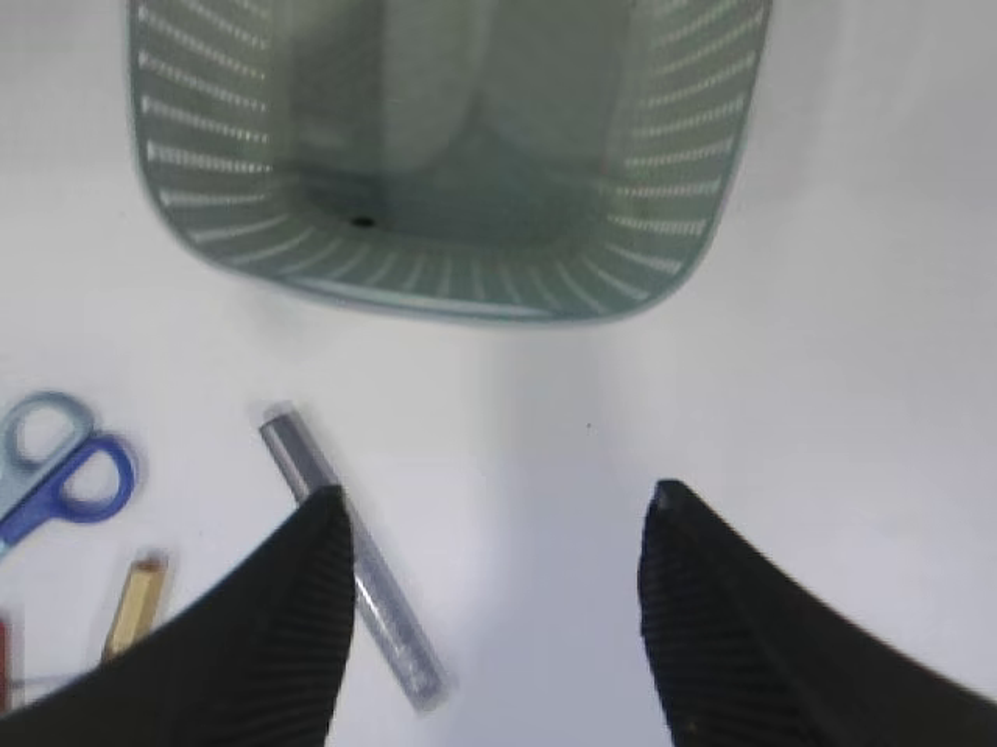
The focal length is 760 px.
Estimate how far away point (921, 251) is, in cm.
29.1
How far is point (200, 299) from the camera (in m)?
0.283
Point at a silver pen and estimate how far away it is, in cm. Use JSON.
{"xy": [380, 598], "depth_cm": 29.0}
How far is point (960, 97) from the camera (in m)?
0.284
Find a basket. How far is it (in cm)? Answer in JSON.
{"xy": [454, 156], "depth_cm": 28.0}
